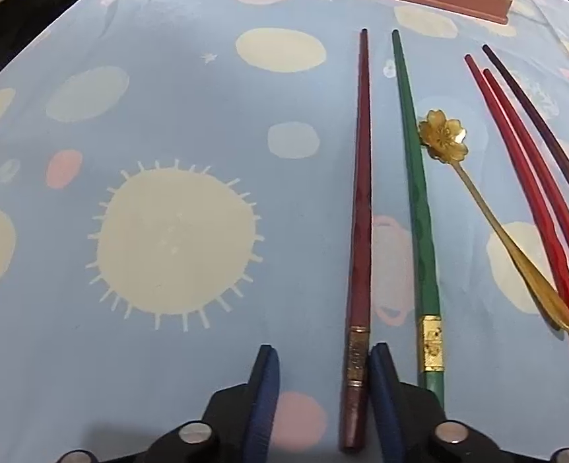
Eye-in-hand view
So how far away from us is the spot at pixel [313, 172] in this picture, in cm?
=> It's roughly 16.9 centimeters from the lens.
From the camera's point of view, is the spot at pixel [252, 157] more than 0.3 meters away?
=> no
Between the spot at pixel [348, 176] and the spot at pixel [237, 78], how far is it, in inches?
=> It comes to 3.3 inches.
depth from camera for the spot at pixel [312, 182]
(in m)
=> It's roughly 0.166 meters from the lens.
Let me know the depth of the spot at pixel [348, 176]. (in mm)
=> About 169 millimeters.
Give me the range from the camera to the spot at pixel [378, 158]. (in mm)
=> That's 176 millimeters.
